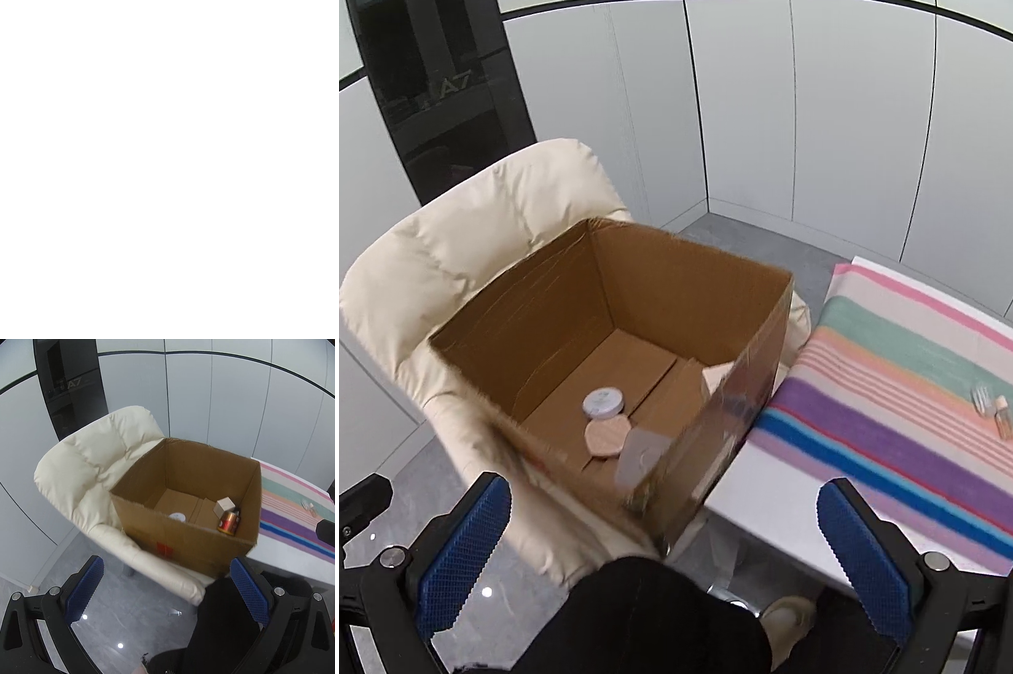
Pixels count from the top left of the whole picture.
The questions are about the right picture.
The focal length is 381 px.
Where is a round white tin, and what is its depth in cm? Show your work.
Location: (604, 403)
Edges: (583, 410), (623, 397)
Span in the image = √((623 - 583)² + (410 - 397)²) = 42 px
Real span ≈ 5.8 cm
Distance = focal length × real span / span in the image = 381 × 5.8 / 42 = 52.6 cm
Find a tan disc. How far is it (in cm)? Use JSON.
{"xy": [608, 436], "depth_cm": 49.1}
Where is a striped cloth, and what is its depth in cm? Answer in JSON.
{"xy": [937, 402], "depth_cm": 42.6}
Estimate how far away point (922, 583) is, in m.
0.06
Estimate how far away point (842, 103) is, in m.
0.89
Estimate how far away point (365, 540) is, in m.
0.86
